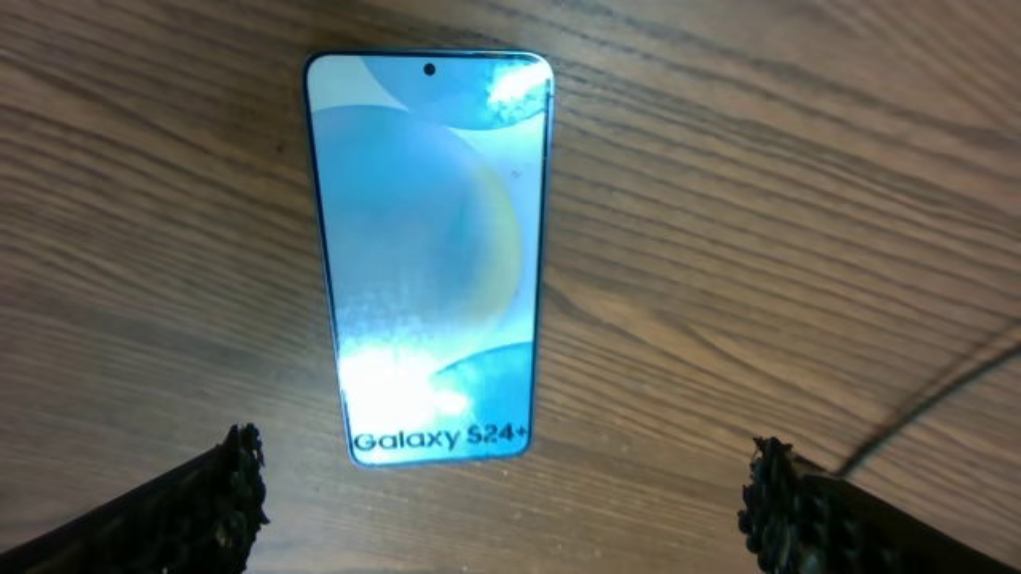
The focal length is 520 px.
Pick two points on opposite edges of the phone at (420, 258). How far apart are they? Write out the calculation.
Actual span ~ 7.4 cm
Endpoints: (324, 258), (541, 258)
Span in the image = 541 - 324 = 217 px
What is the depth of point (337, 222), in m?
0.168
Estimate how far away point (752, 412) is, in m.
0.242
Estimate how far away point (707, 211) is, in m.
0.196
